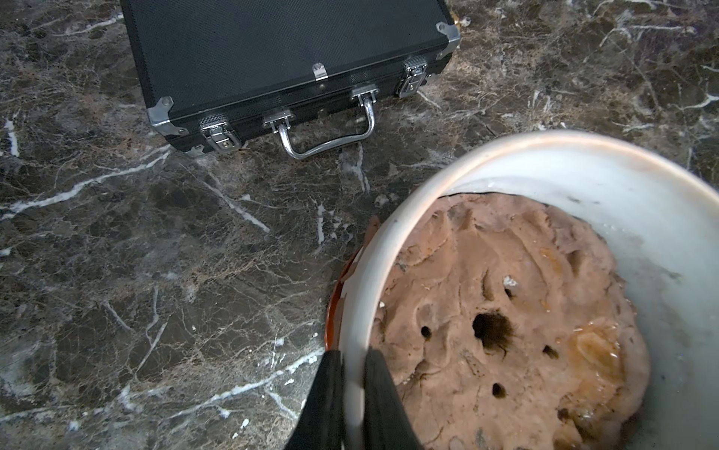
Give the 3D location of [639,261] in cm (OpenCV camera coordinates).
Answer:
(15.9, 2.2, 13.9)

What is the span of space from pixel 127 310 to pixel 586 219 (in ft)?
1.19

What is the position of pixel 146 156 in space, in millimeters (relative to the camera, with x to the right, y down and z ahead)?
(-214, -60, 261)

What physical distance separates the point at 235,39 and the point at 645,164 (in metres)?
0.29

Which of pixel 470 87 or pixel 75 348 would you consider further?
pixel 470 87

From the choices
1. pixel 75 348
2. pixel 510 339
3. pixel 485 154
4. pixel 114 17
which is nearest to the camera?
pixel 485 154

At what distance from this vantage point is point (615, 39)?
1.131 ft

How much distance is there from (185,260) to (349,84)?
22.7 centimetres

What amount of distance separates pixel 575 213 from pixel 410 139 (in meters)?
0.18

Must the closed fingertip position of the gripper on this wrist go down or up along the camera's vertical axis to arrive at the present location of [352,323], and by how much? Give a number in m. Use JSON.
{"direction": "up", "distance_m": 0.018}

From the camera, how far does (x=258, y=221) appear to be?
0.26m

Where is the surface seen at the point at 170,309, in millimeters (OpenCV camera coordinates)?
(-172, 81, 238)

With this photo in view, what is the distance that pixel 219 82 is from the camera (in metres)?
0.22

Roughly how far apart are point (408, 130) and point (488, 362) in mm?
232

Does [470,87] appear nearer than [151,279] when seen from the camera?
No

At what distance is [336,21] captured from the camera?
0.24m

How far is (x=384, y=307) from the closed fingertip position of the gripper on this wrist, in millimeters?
35

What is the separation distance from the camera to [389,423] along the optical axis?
0.06m

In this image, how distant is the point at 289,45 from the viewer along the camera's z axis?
231 mm

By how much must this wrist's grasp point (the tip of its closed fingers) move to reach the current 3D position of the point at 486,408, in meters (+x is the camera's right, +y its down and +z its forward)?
(0.066, 0.037, 0.029)

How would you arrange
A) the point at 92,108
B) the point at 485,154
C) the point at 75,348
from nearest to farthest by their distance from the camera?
the point at 485,154 < the point at 75,348 < the point at 92,108

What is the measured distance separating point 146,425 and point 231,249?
155 mm

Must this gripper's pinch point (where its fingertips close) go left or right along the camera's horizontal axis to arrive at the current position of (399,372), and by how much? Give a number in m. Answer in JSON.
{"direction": "right", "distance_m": 0.022}

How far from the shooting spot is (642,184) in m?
0.12

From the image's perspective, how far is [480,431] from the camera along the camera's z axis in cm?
12.1

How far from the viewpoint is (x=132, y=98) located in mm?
271
